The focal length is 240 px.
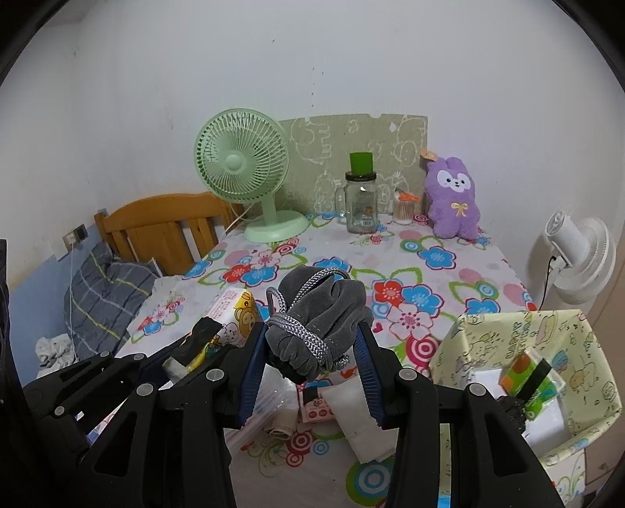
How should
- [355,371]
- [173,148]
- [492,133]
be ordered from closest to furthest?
[355,371], [492,133], [173,148]

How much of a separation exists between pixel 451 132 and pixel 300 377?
2.243ft

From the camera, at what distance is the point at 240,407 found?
2.66 inches

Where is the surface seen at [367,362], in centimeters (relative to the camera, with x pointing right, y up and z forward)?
(2.3, -3.9, 9.2)

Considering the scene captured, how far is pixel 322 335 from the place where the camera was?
0.111m

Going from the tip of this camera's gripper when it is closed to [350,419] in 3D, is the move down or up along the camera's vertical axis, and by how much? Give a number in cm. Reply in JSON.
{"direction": "down", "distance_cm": 10.8}

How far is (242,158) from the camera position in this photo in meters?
0.433

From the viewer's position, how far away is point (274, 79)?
512 mm

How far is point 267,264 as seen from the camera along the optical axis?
500 millimetres

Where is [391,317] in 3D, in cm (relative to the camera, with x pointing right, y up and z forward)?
(11.8, -7.3, 33.5)

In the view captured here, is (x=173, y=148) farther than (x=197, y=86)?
Yes

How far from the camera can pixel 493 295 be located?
1.083ft

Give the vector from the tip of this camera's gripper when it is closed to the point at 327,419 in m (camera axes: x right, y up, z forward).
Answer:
(0.016, -0.121, 0.085)

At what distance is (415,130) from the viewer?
0.519 m

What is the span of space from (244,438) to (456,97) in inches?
32.06

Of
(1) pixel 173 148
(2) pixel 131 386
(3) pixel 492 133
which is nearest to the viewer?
(2) pixel 131 386

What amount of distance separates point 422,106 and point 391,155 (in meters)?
0.172

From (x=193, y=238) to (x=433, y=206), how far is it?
810 millimetres

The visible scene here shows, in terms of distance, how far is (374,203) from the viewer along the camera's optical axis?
523 millimetres

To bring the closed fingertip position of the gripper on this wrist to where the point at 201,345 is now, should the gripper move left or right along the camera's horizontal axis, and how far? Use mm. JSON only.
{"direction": "left", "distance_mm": 61}

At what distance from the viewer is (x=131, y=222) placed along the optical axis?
87.0 cm

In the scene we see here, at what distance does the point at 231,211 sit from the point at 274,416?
648 mm

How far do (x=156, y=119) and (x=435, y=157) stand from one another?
93.2 cm

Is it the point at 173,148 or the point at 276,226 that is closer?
the point at 276,226

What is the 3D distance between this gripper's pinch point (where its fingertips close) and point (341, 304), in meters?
0.026

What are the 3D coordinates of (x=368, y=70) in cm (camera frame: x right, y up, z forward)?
(14.9, 50.9, 45.4)

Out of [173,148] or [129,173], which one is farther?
[129,173]
